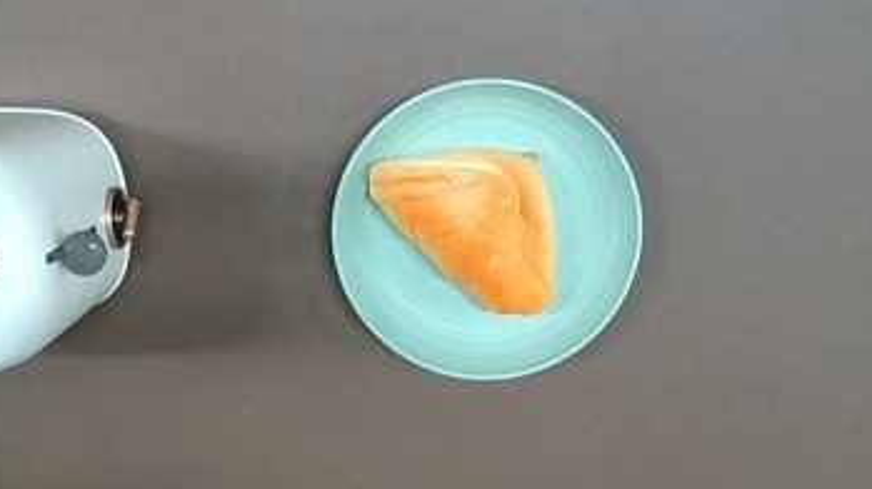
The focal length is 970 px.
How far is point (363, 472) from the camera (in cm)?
67.4
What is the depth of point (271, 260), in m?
0.65
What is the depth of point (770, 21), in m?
0.60
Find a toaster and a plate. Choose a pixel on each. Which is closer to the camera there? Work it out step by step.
Toaster: at (13, 250), depth ~ 48.7 cm
Plate: at (408, 303), depth ~ 64.0 cm
Compare the depths: 48.7 < 64.0
Closer to the camera: toaster
